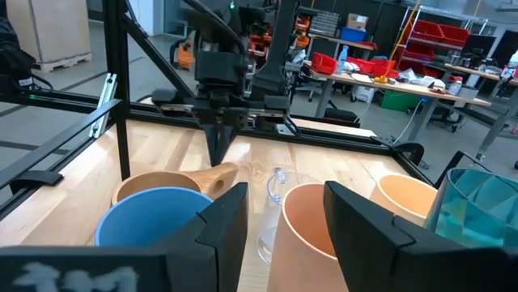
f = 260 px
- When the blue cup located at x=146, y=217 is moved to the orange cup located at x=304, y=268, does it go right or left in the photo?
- Right
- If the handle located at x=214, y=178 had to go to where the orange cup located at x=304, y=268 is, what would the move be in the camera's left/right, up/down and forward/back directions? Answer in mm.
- Right 80 mm, down 37 mm, back 148 mm
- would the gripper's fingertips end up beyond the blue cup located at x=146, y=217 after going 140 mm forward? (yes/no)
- Yes
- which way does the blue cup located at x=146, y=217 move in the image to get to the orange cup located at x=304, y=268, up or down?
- Down
